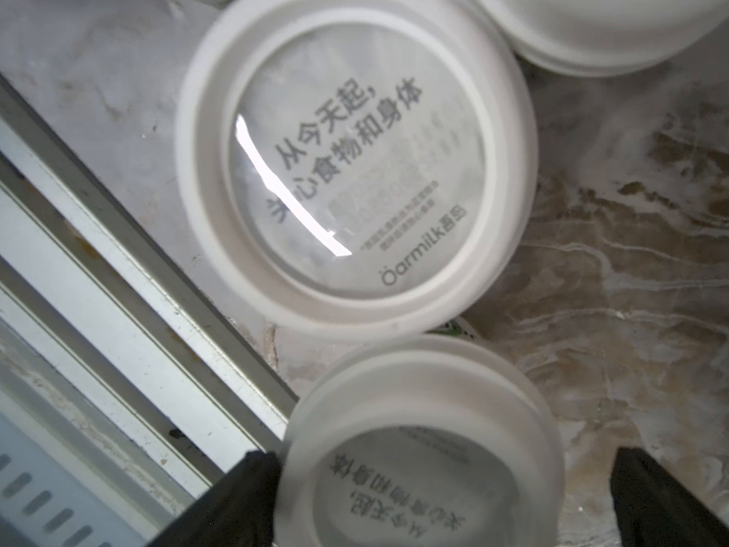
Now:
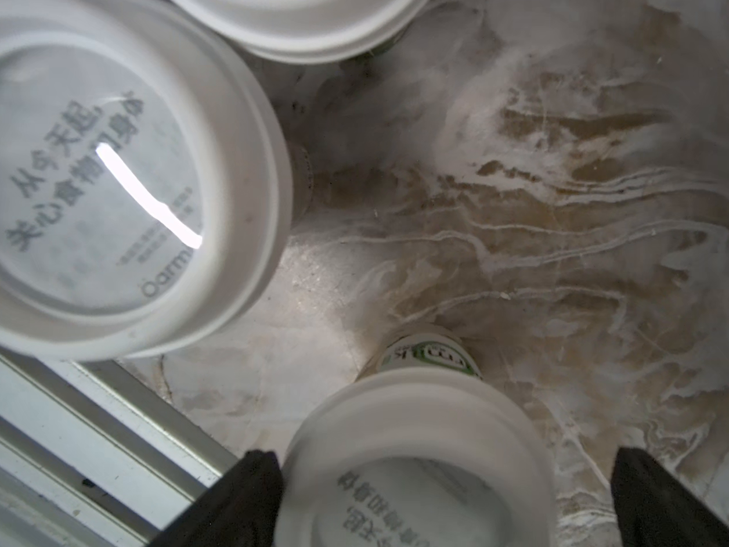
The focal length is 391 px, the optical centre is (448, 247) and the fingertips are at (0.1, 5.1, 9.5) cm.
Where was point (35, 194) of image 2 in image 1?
[295, 166]
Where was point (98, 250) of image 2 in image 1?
[346, 231]
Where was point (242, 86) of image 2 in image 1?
[522, 89]
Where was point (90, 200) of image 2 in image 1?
[344, 180]
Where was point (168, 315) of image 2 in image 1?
[431, 314]
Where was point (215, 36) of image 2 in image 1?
[499, 33]
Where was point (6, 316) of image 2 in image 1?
[269, 288]
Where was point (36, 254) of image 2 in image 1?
[291, 227]
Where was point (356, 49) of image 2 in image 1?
[612, 72]
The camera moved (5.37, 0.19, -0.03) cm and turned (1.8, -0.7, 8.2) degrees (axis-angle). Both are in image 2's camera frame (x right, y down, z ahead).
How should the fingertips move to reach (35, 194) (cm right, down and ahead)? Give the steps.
Same point in image 1: (295, 166)
Lens distortion: small
Without the rotation = (295, 166) rotated by (-1.8, 0.7, -8.2) degrees = (292, 201)
Disparity in x = 292 - 35 = 257 px
Pixels from centre = 292 - 448 = -156 px
Depth = (focal length · move right - pixels from centre · move ahead) / disparity = (391 · 5.37 - (-156) · (-0.03)) / 257 = (2099.67 - 4.68) / 257 = 2094.99 / 257 = 8.2 cm
Right of the camera = (x - centre x) · depth / focal length = (35 - 448) · 8.2 / 391 = -8.7 cm
Down from the camera = (y - centre y) · depth / focal length = (194 - 247) · 8.2 / 391 = -1.1 cm
Offset = (right, down, depth) - fingertips = (-8.7, -1.1, 8.2) - (0.1, 5.1, 9.5) = (-8.8, -6.2, -1.3) cm
Would the fingertips close on that exact spot? no
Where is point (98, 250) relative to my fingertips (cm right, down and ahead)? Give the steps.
Same point in image 1: (346, 231)
Lens distortion: small
Without the rotation = (346, 231) rotated by (-1.8, 0.7, -8.2) degrees = (351, 258)
Disparity in x = 351 - 98 = 253 px
Pixels from centre = 351 - 448 = -97 px
Depth = (focal length · move right - pixels from centre · move ahead) / disparity = (391 · 5.37 - (-97) · (-0.03)) / 253 = (2099.67 - 2.91) / 253 = 2096.76 / 253 = 8.3 cm
Right of the camera = (x - centre x) · depth / focal length = (98 - 448) · 8.3 / 391 = -7.4 cm
Down from the camera = (y - centre y) · depth / focal length = (250 - 247) · 8.3 / 391 = 0.1 cm
Offset = (right, down, depth) - fingertips = (-7.4, 0.1, 8.3) - (0.1, 5.1, 9.5) = (-7.5, -5.0, -1.2) cm
Would the fingertips close on that exact spot? no
